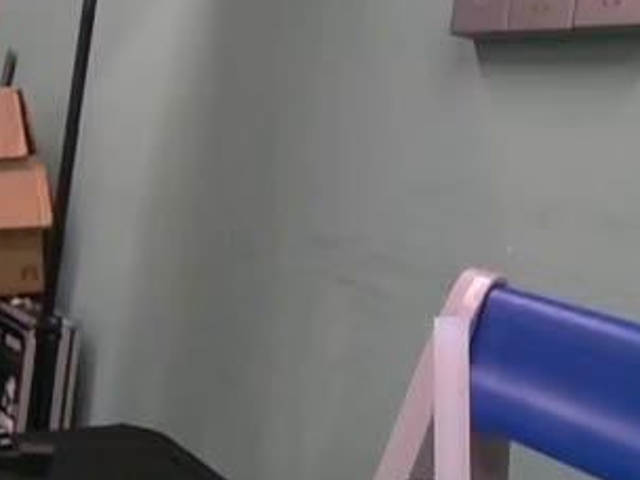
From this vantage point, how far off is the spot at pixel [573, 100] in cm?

83.7 cm.

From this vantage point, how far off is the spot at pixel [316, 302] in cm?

118.4 cm.

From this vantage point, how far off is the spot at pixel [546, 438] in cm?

36.6 cm.

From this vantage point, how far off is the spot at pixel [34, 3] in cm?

229.4 cm.

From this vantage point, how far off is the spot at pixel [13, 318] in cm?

179.7 cm.

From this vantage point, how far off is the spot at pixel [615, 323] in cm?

36.1 cm.

